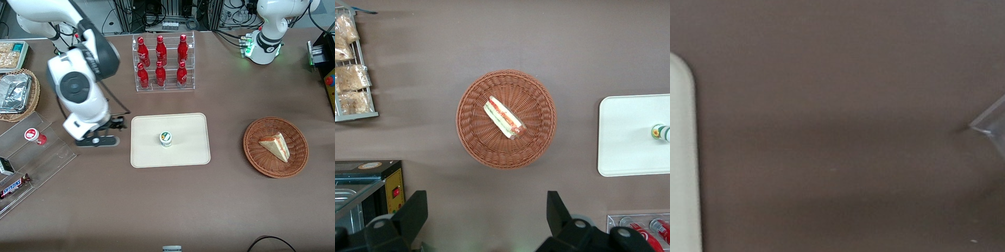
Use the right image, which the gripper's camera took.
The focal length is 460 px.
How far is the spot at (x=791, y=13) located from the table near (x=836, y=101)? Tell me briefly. They're about 9.3 centimeters apart.
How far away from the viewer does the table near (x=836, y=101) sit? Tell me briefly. The table near (x=836, y=101) sits about 44.8 centimeters away.
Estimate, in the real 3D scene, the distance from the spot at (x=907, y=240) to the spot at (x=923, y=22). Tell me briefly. approx 22.1 centimeters
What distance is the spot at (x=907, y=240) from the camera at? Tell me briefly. Maybe 49.3 centimeters.
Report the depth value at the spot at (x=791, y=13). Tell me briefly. Estimated at 42.3 centimeters.
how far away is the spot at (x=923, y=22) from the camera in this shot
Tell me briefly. Close to 45.2 centimeters.
